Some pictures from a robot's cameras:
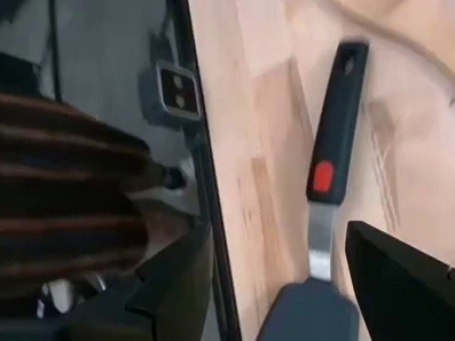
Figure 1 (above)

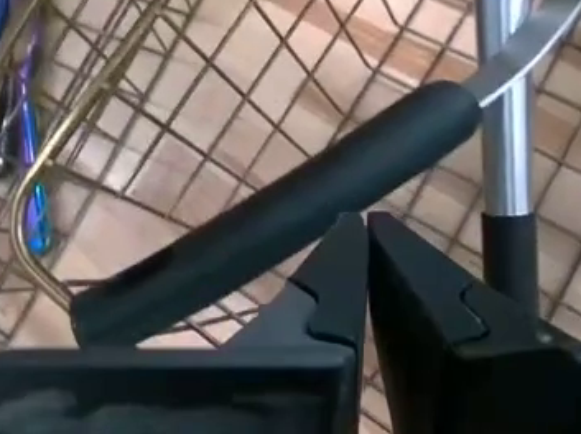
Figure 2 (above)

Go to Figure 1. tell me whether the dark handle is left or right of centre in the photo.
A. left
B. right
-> B.
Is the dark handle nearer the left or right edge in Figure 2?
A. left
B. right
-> A.
